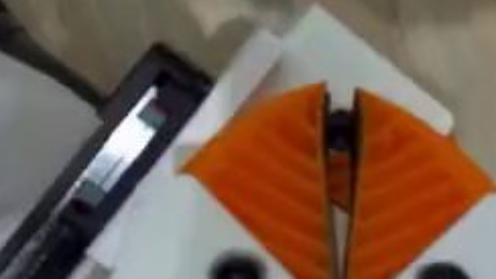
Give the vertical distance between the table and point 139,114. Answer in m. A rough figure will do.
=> 0.19 metres.
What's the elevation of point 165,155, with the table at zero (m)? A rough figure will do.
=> 0.18 metres.
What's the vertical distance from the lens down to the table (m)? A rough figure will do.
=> 0.36 metres.
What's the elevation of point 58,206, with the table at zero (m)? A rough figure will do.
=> 0.19 metres.
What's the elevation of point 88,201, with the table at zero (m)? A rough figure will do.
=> 0.19 metres.
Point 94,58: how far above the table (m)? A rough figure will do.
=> 0.00 metres.
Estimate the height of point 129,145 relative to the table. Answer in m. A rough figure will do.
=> 0.19 metres.
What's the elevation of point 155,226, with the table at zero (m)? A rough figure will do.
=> 0.26 metres.
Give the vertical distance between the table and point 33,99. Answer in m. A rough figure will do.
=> 0.21 metres.
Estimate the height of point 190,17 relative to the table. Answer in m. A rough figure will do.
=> 0.00 metres.
